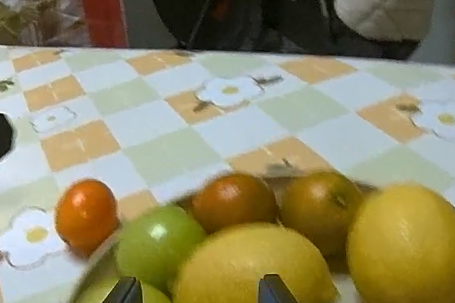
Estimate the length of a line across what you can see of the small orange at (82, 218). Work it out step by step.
True size ≈ 4.0 cm
Opposite edges: (62, 239), (110, 191)
Size in the image = sqrt((110 - 62)^2 + (239 - 191)^2) = 68 px
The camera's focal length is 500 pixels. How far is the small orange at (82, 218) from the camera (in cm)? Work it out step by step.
Distance = focal length * true size / size in the image = 500 * 4.0 / 68 = 29.4 cm
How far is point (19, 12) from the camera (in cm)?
103.1
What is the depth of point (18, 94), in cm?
47.8
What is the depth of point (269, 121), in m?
0.377
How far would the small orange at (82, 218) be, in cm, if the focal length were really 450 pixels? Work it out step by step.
Distance = focal length * true size / size in the image = 450 * 4.0 / 68 = 26.5 cm
